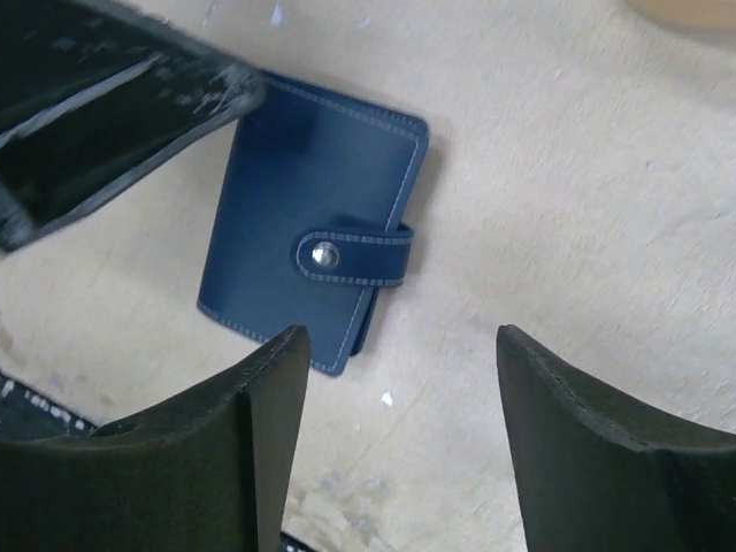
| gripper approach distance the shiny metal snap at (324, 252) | 42 mm. |
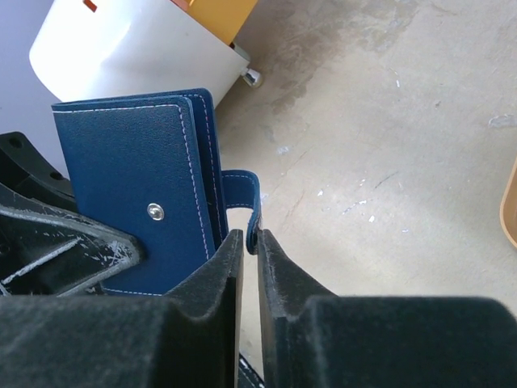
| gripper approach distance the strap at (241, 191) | 28 mm. |
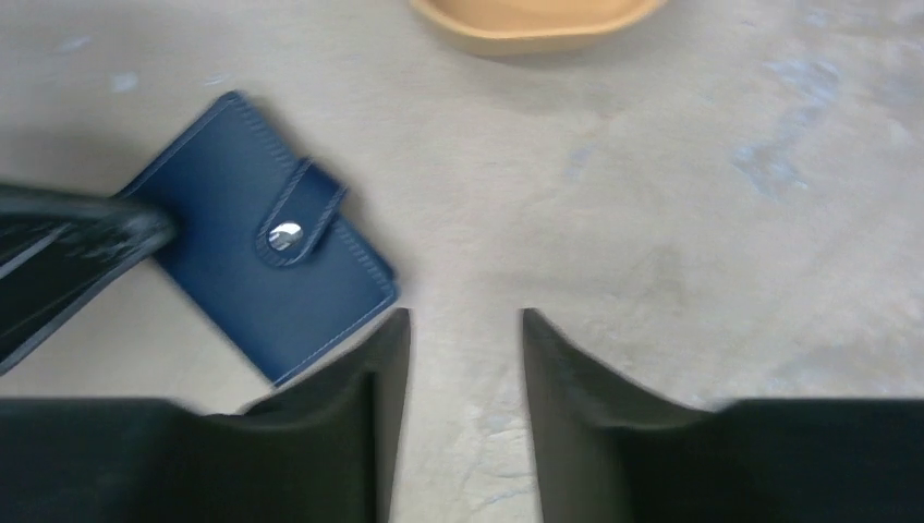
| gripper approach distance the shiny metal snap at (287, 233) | 49 mm. |
